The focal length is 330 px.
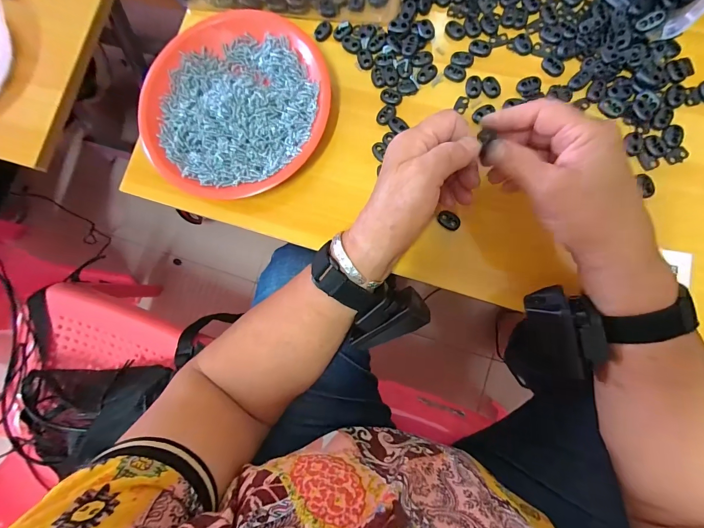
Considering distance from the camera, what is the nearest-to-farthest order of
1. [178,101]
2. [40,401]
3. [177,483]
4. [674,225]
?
[177,483] → [674,225] → [178,101] → [40,401]

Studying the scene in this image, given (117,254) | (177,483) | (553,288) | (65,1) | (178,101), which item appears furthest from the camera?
(117,254)

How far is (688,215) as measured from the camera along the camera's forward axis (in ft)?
0.960

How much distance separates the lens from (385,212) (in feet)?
0.775

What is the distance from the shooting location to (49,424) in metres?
0.553

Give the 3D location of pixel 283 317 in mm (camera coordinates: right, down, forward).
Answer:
(-57, 44, 275)

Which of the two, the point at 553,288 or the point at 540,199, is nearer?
the point at 540,199

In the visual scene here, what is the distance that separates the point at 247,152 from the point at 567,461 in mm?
429

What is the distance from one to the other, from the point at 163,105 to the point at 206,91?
4.7cm

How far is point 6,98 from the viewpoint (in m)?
0.383

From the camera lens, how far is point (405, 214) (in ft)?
0.747

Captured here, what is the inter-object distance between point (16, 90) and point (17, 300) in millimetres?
350

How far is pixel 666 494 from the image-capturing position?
227 millimetres

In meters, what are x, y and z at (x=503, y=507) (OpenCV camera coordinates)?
(0.103, 0.164, 0.228)

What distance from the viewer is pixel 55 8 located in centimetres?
39.2

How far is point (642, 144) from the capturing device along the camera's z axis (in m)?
0.294

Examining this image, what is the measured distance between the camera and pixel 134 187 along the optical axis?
352 millimetres

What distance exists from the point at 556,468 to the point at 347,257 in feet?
0.959

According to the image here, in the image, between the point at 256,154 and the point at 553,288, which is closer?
the point at 553,288

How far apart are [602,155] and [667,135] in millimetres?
165

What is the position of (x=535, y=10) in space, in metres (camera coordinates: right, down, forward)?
(0.180, -0.249, 0.318)

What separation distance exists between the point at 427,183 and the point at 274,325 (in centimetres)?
16.6
